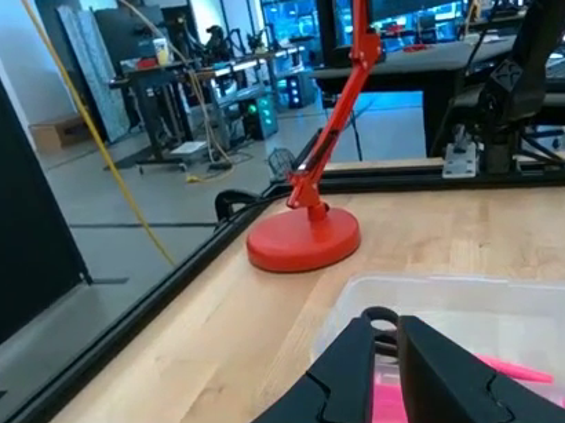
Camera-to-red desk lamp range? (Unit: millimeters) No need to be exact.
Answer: roughly 554mm
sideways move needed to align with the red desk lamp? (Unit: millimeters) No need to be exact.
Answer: 60mm to the left
